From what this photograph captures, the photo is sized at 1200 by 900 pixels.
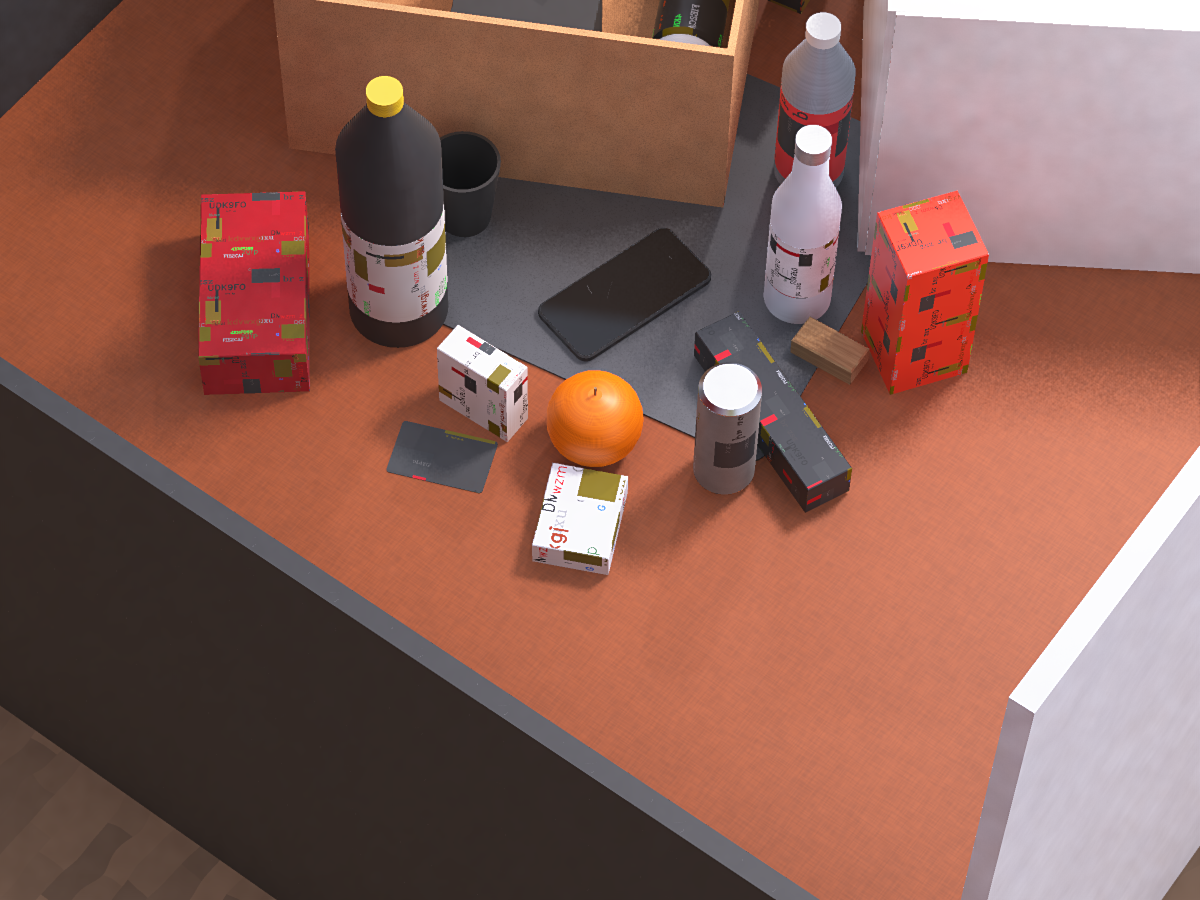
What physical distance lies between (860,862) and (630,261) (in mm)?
610

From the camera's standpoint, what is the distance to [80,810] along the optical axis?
11.465 ft

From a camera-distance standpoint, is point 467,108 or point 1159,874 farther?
point 1159,874

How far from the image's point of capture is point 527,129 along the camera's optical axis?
3.102 m

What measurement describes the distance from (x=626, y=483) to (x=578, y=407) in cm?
7.8

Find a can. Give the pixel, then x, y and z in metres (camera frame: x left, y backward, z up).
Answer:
[727, 428], at (-0.106, -2.899, 0.018)

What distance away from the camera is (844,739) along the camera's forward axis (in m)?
2.875

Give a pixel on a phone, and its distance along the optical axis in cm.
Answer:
(624, 294), 309.3 cm

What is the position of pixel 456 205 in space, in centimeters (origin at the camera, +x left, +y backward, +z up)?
(12.7, -308.1, 21.6)

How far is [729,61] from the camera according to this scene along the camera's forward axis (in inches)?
117.12

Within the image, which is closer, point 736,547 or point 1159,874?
point 736,547

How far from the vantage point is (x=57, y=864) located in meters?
3.463

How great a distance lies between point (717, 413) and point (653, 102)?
12.52 inches

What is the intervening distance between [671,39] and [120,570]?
0.693m

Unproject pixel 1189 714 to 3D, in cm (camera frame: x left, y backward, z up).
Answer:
(-49.1, -291.0, -22.0)

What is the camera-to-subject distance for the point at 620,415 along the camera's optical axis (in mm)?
2956

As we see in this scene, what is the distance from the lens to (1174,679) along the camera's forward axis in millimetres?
2730

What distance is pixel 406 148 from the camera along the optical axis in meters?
2.859

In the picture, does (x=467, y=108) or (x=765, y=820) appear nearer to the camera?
(x=765, y=820)
